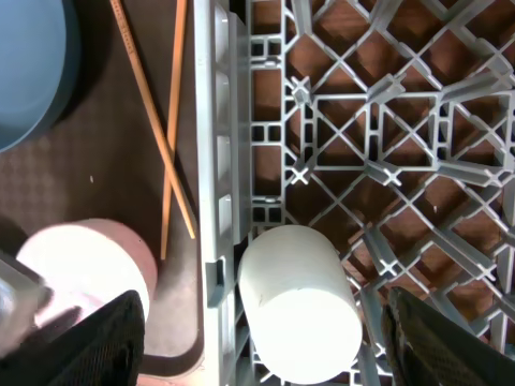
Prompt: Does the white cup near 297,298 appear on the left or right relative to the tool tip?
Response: The white cup near 297,298? right.

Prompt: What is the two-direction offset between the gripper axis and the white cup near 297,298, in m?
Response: Move the gripper 0.021 m right and 0.054 m down.

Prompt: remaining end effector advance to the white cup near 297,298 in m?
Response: 0.069 m or so.

